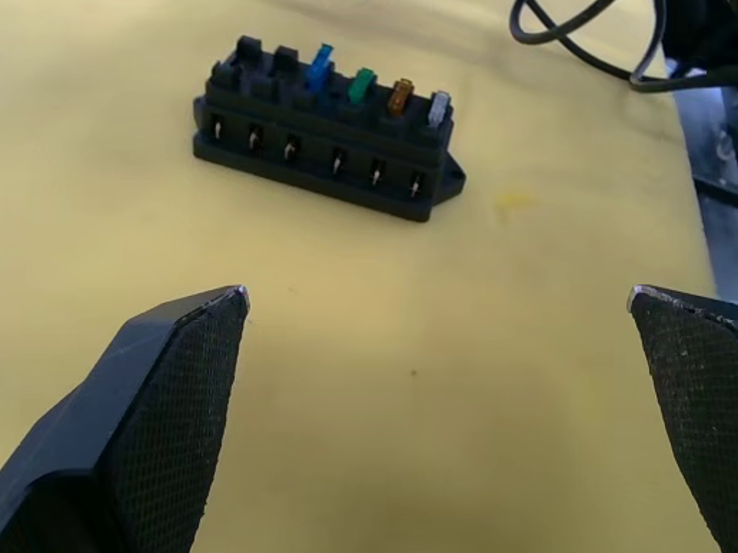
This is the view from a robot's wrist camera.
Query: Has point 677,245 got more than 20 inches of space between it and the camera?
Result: no
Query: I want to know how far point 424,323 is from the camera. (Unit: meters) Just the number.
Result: 0.185
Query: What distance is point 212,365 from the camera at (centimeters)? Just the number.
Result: 8.7
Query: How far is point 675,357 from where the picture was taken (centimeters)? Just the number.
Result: 8.7
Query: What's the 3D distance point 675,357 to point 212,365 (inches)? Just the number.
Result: 2.8
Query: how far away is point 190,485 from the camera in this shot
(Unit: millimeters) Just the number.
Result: 76
